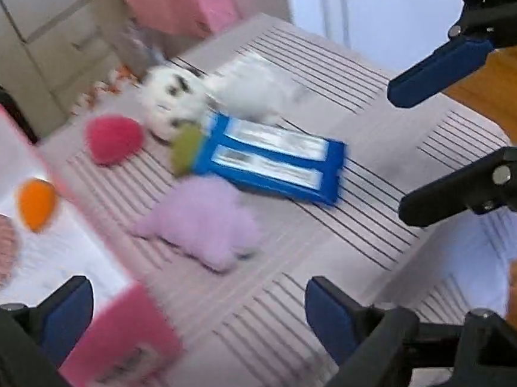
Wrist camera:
**Question:** If the white plush toy near (174,97) were shoved sideways into the blue packet near (271,157), which side of the white plush toy near (174,97) would take the hit, right or left, as the camera sees it?
**Answer:** right

**Question:** Using column numbers that increase to the right, is the column of the white plush toy near (174,97) the smaller number compared with the blue packet near (271,157)?
**Answer:** yes

